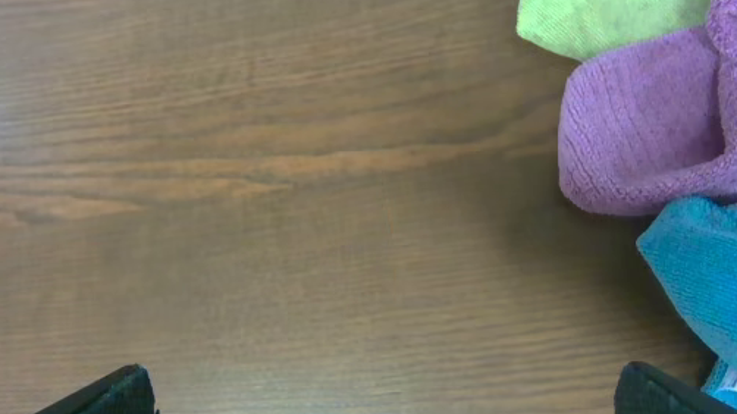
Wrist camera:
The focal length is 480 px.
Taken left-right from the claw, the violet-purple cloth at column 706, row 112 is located 7.2 in to the right.
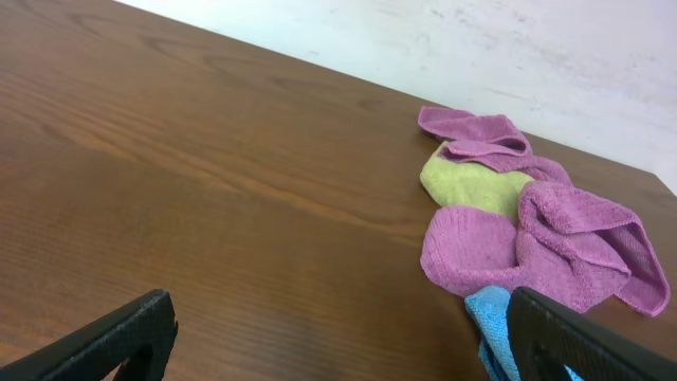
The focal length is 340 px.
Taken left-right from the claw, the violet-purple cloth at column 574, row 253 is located 8.6 in to the right.
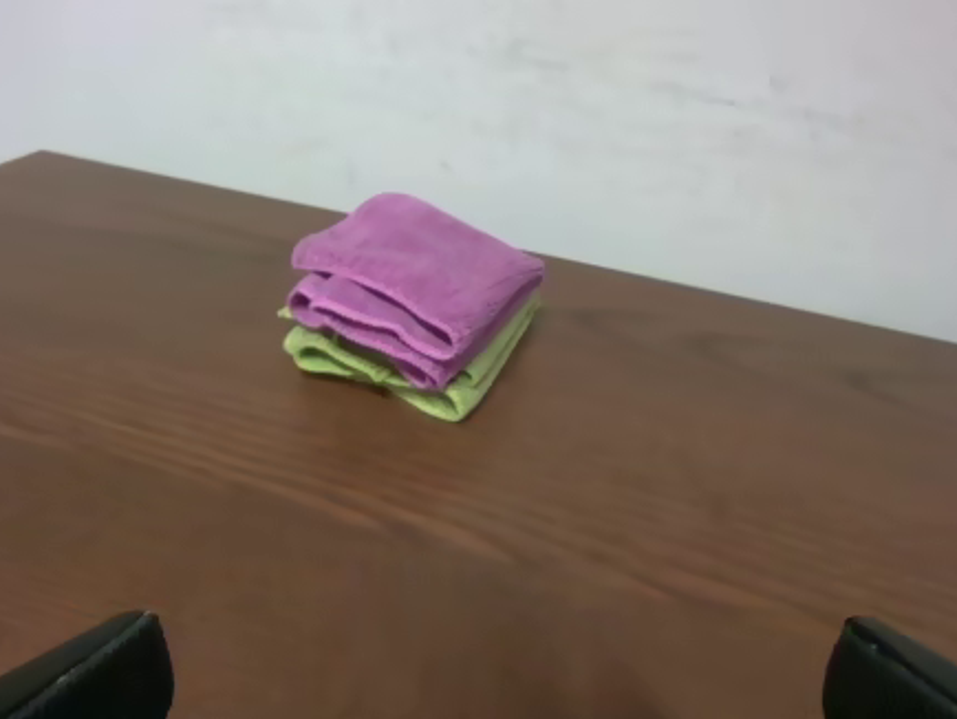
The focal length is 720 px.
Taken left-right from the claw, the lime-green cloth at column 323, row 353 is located 3.9 in to the left.
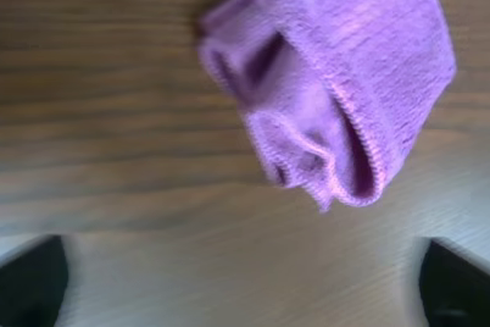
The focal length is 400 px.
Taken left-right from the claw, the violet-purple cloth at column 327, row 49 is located 1.6 in to the right.
